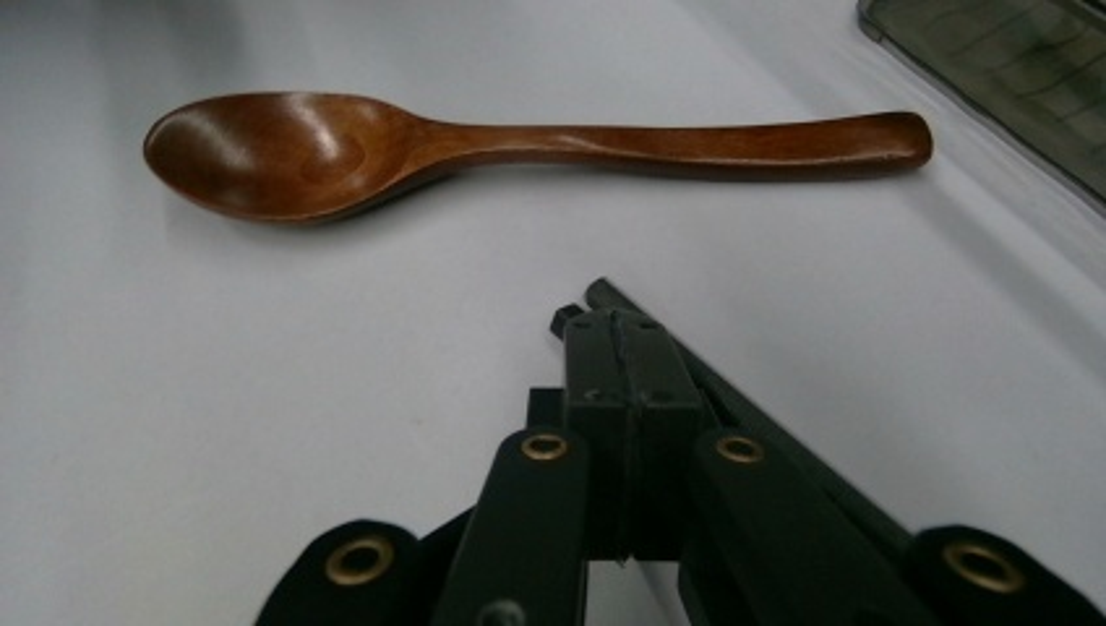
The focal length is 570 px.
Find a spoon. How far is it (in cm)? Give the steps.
Position in the image: (275, 157)
Opposite edges: (147, 157), (927, 157)
Size in pixels = 927 - 147 = 780 px
Physical size ≈ 17.9 cm
Depth = focal length · physical size / size in pixels = 570 · 17.9 / 780 = 13.1 cm
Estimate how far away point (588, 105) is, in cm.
15.3
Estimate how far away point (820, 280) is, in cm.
12.0
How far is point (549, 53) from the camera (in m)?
0.165
